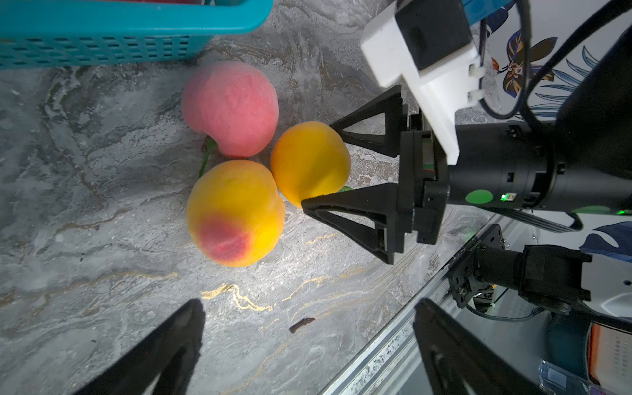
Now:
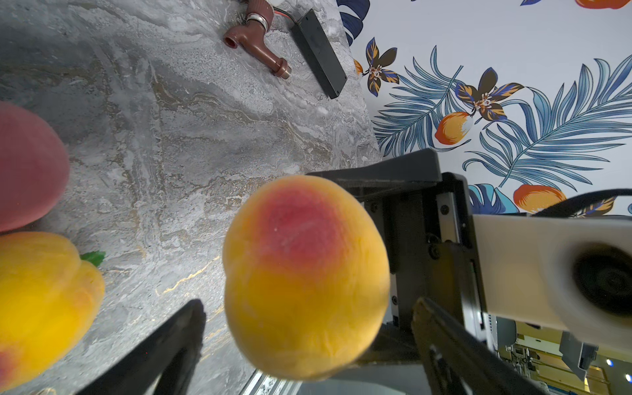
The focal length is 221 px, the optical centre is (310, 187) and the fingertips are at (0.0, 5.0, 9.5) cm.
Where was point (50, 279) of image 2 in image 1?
[270, 195]
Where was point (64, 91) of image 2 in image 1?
[269, 68]
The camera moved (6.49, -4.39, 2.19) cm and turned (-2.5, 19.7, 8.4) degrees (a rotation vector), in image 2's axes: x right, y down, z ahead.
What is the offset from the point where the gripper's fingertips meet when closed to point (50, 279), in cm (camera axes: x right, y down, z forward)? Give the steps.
Same point in image 1: (270, 195)
Lens distortion: small
With the camera's turn undone = (270, 195) rotated by (2.5, -19.7, -8.4) degrees = (184, 198)
Parallax in x = 184 - 50 = 134 px
Pixels from centre = 184 - 310 = -126 px
Depth = (focal length * move right - pixels from centre * move ahead) / parallax = (221 * 6.49 - (-126) * 2.19) / 134 = (1434.29 - (-275.94)) / 134 = 1710.23 / 134 = 12.8 cm
Right of the camera ≈ -15.1 cm
Down from the camera ≈ 5.1 cm
Offset = (right, down, depth) - fingertips = (-15.1, 5.1, 12.8) - (0.0, 5.0, 9.5) = (-15.1, 0.1, 3.3) cm
Would closing now pinch that exact spot? no
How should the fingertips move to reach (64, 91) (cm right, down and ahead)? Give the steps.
Same point in image 1: (269, 68)
Lens distortion: small
With the camera's turn undone = (269, 68) rotated by (2.5, -19.7, -8.4) degrees = (157, 50)
Parallax in x = 157 - 64 = 93 px
Pixels from centre = 157 - 310 = -153 px
Depth = (focal length * move right - pixels from centre * move ahead) / parallax = (221 * 6.49 - (-153) * 2.19) / 93 = (1434.29 - (-335.07)) / 93 = 1769.36 / 93 = 19.0 cm
Right of the camera ≈ -21.3 cm
Down from the camera ≈ -7.7 cm
Offset = (right, down, depth) - fingertips = (-21.3, -7.7, 19.0) - (0.0, 5.0, 9.5) = (-21.3, -12.7, 9.5) cm
Would closing now pinch that exact spot? no
